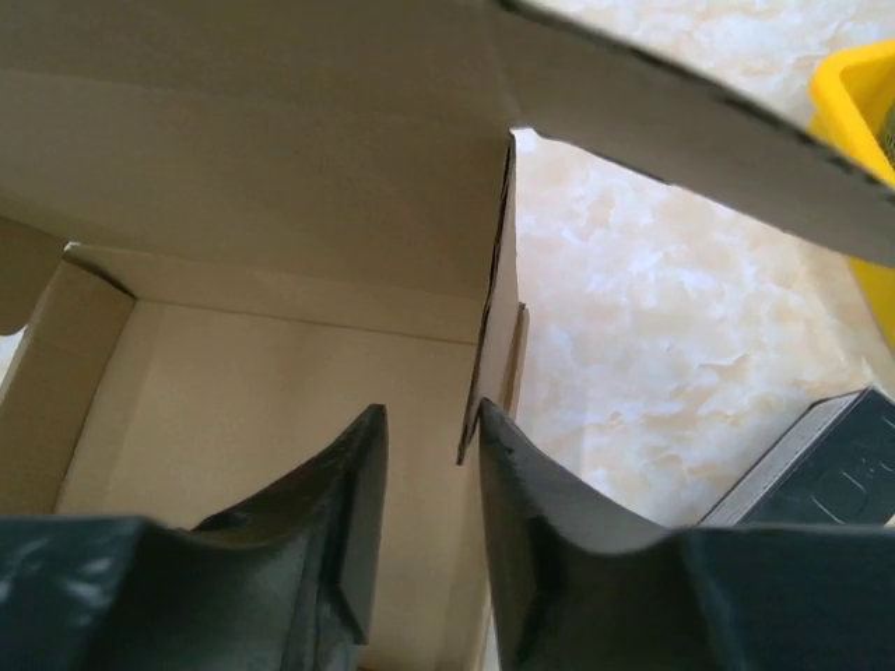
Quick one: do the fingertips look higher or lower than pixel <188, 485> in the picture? Higher.
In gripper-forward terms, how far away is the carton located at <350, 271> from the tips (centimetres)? ~10.5 cm.
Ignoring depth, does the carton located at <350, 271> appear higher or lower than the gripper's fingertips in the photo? Higher.
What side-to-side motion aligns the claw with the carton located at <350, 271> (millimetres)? 40 mm left.
